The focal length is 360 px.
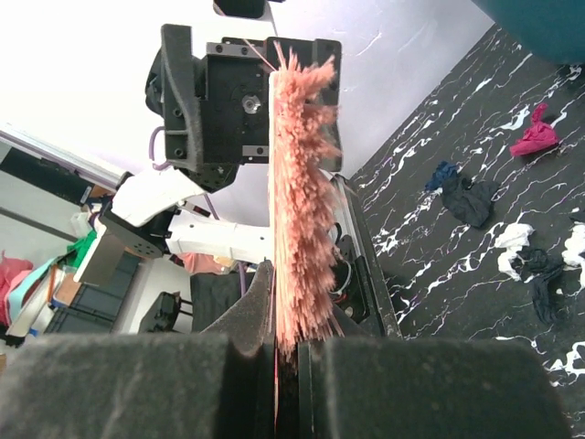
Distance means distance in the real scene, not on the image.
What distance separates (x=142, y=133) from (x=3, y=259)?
7.450ft

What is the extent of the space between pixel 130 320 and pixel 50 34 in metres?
2.159

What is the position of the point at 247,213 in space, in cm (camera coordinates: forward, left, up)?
(95.0, 12.1, 2.5)

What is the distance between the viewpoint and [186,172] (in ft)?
1.465

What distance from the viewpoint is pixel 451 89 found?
2.137ft

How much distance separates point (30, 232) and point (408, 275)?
9.733 feet

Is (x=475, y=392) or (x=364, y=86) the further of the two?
(x=364, y=86)

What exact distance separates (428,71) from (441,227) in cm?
36.9

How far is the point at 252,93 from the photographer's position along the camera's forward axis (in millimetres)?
275

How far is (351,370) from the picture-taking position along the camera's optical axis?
33mm

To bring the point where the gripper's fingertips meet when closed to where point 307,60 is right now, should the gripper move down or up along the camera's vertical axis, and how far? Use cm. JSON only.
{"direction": "up", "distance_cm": 14.6}

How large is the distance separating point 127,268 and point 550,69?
270.7cm

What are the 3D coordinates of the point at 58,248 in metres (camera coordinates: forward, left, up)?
(2.679, 1.767, -0.190)

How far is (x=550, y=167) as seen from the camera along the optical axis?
1.372ft

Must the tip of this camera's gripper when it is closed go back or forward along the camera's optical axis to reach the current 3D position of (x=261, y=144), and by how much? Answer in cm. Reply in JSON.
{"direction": "forward", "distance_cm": 14.8}

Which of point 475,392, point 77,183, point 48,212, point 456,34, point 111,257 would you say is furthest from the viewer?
point 48,212

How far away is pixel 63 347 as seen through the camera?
3.4 centimetres

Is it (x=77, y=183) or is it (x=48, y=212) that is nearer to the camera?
(x=77, y=183)

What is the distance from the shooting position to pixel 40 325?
214.7 centimetres

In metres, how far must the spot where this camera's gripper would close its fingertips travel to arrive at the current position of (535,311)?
0.337

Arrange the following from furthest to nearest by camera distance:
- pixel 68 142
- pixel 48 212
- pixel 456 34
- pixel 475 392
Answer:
pixel 48 212 > pixel 68 142 > pixel 456 34 > pixel 475 392

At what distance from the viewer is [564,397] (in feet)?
1.026

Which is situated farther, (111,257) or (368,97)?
(111,257)

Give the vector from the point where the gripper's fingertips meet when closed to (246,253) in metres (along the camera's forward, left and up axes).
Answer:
(0.440, 0.075, -0.030)

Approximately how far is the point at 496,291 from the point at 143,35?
2.260 ft

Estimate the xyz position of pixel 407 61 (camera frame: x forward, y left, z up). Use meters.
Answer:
(0.710, -0.228, 0.322)

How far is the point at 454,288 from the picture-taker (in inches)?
18.06
